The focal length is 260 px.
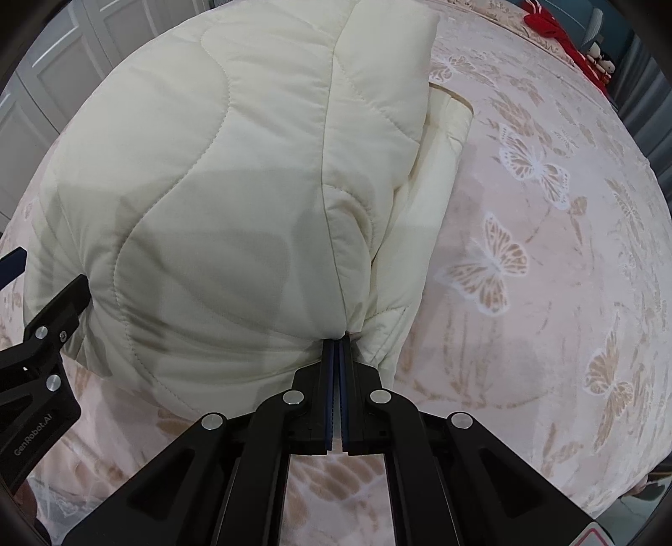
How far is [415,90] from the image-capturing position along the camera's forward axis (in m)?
0.089

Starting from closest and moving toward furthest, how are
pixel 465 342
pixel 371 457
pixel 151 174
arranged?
pixel 151 174 < pixel 371 457 < pixel 465 342

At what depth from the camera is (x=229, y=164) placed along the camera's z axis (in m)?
0.074

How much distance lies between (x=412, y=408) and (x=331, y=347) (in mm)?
45

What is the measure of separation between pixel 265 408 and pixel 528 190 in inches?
10.51

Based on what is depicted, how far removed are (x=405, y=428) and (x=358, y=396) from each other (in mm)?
23

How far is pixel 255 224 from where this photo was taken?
82mm

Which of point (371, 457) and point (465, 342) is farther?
point (465, 342)

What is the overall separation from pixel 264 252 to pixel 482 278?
5.72 inches

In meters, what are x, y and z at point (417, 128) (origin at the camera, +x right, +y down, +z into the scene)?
(0.035, -0.067, 0.096)

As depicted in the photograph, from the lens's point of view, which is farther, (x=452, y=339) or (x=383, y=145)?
(x=452, y=339)

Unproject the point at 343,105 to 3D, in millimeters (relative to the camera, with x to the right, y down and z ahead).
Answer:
(2, -65, 80)

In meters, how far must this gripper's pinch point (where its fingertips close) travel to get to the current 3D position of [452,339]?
0.072

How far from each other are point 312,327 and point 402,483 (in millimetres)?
70

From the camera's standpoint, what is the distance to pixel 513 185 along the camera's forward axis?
0.618 ft

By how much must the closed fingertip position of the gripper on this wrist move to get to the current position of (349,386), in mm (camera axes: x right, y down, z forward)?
(3, 0, -44)

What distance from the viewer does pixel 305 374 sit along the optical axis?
0.302 feet

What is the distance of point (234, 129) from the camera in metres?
0.072

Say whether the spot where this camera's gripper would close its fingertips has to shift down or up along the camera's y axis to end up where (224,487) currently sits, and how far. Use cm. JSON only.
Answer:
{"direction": "down", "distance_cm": 1.9}

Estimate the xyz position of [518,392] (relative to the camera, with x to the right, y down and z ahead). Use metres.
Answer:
(0.124, 0.076, 0.135)

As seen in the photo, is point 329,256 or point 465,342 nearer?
point 329,256

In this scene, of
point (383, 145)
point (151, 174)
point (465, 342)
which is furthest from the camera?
point (465, 342)

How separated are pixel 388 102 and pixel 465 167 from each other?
142mm

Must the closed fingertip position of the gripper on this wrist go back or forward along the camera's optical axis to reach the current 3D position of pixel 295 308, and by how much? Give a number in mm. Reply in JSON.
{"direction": "back", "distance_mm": 31}

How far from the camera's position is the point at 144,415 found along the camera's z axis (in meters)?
0.124

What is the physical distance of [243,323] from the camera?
94 mm

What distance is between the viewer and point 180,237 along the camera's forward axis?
75 mm
